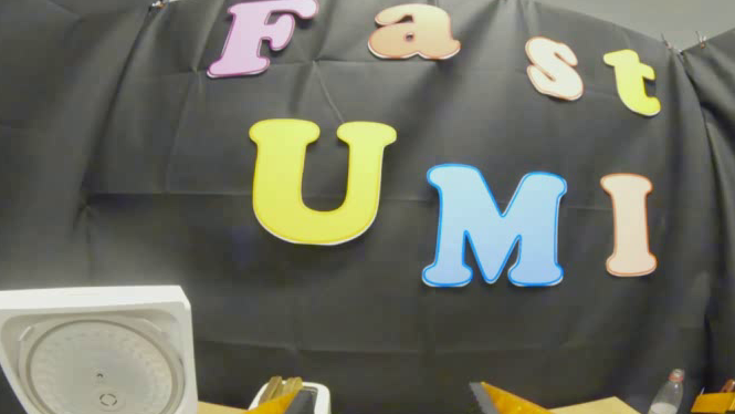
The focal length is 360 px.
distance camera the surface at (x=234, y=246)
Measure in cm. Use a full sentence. Relative to the camera, the surface at (x=234, y=246) sits at a depth of 81.4cm.
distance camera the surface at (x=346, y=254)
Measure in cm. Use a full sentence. Relative to the camera, the surface at (x=346, y=254) sits at a depth of 81.4cm.
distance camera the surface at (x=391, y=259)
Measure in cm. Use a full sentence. Relative to the camera, the surface at (x=391, y=259) sits at a depth of 81.2cm.
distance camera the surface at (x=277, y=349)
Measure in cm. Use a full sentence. Relative to the camera, the surface at (x=277, y=349) sits at a depth of 78.2cm.
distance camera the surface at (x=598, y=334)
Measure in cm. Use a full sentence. Relative to the camera, the surface at (x=598, y=334) sits at a depth of 76.4cm.
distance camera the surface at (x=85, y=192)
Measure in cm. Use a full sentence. Relative to the camera, the surface at (x=85, y=192) sits at a depth of 80.0cm.
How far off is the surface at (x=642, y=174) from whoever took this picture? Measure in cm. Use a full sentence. Looking through the camera, the surface at (x=642, y=174) is about 81.3cm away.
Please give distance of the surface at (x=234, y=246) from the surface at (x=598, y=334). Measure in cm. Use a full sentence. A straight line from the surface at (x=234, y=246) to the surface at (x=598, y=334) would be 101.1cm long.
